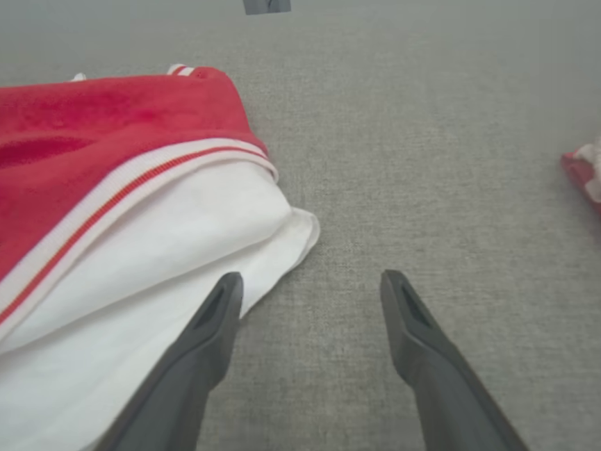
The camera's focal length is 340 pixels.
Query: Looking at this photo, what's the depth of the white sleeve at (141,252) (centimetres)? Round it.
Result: 10cm, roughly.
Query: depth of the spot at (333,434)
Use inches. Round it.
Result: About 4in from the camera.
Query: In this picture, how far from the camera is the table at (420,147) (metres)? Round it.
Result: The camera is 0.15m from the table at (420,147).
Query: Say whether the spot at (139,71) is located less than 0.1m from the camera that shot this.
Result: No.
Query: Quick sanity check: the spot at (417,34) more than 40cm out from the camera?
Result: No.
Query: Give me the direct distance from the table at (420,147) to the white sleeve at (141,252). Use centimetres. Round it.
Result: My estimate is 12cm.
